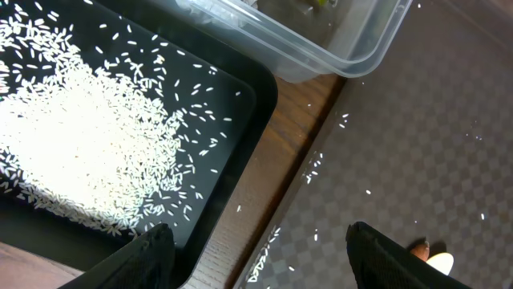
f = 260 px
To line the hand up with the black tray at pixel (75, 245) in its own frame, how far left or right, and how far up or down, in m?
left 0.138 m; down 0.082 m
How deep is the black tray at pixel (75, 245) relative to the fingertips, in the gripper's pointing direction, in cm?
about 7.1 cm
